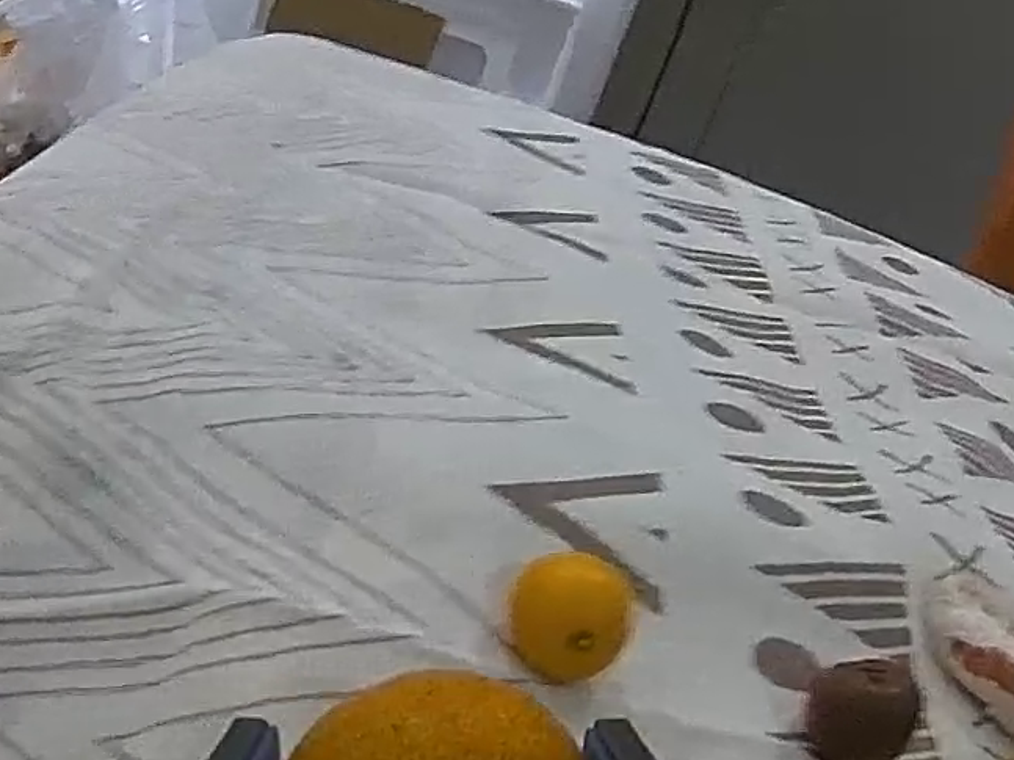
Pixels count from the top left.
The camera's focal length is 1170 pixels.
Prompt: Would a ruler show the small orange at (566, 600) as wider than 10 mm? (Y/N)
Response: Y

